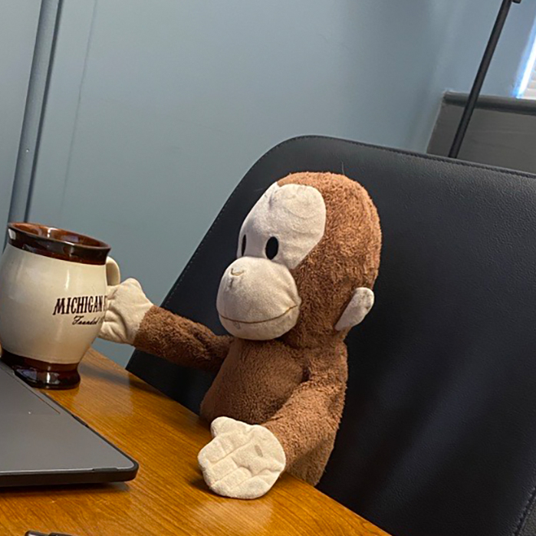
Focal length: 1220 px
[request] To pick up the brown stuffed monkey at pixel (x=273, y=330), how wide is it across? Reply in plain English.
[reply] Somewhere near 6.3 inches.
